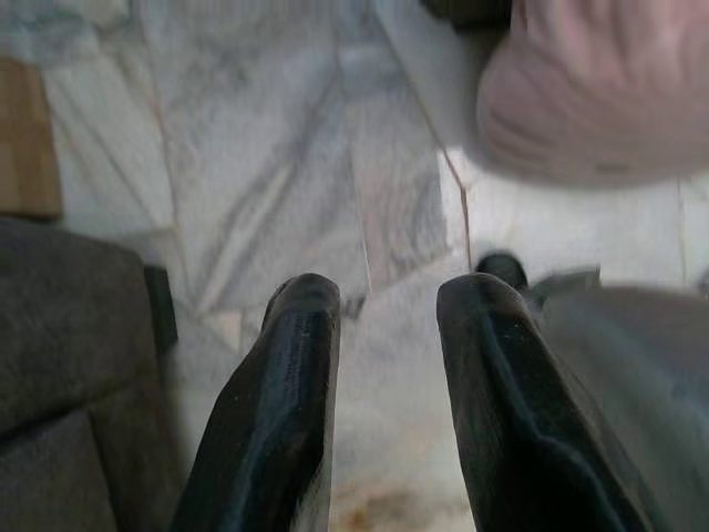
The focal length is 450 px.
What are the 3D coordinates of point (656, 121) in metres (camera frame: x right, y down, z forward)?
(0.232, -0.111, 0.343)

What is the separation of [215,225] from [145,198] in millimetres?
126

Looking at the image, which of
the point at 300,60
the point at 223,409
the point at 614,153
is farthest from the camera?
the point at 300,60

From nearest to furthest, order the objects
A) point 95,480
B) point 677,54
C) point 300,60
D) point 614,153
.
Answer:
point 677,54
point 614,153
point 95,480
point 300,60

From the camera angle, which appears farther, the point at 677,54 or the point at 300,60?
the point at 300,60

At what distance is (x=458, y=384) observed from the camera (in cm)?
8.7

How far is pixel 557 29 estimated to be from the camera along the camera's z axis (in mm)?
307

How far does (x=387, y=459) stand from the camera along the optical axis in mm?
649

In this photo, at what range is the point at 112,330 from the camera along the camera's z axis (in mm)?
527

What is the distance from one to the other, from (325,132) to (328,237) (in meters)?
0.15

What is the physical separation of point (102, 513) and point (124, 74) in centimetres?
60.7

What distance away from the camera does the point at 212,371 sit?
69.2cm

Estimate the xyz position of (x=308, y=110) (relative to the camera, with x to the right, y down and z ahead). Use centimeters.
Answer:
(-7.0, -22.0, 63.8)

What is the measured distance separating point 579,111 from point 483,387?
14.18 inches

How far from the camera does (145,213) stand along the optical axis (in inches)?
27.45

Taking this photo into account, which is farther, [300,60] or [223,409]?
[300,60]

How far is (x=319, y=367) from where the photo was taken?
66 millimetres

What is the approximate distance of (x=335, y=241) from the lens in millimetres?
642

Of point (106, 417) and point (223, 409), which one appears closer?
point (223, 409)

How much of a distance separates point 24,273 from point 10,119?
1.180 ft

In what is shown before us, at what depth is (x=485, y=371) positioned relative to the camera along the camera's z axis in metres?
0.07

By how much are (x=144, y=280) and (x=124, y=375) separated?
13.3 cm

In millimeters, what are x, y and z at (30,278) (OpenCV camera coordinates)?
(-314, 14, 425)
